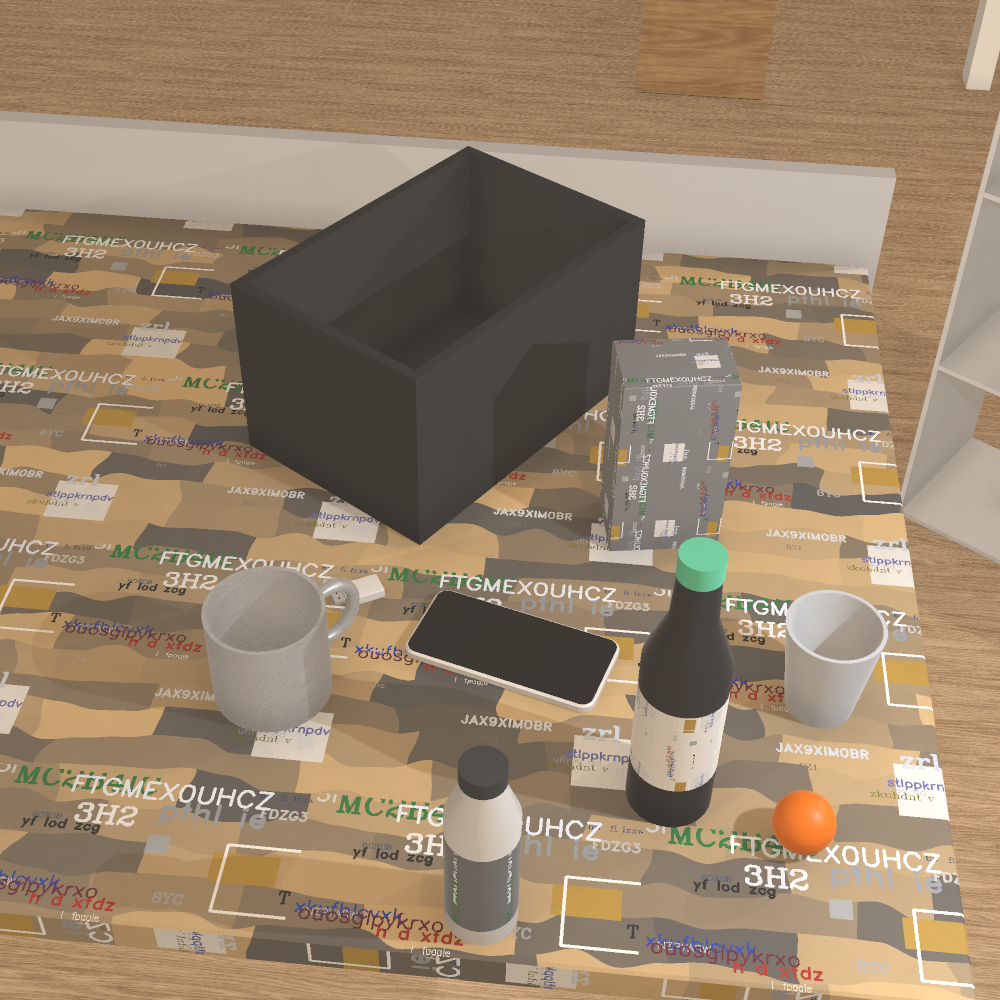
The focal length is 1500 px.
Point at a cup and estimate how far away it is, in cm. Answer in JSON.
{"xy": [832, 636], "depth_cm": 110.9}
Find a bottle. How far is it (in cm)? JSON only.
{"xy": [482, 849], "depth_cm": 89.2}
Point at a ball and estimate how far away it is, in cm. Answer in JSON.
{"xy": [804, 822], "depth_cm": 99.0}
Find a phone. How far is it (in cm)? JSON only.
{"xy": [513, 650], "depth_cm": 114.0}
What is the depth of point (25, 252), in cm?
155.5
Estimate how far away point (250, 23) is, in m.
3.954
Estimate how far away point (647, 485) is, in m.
1.189
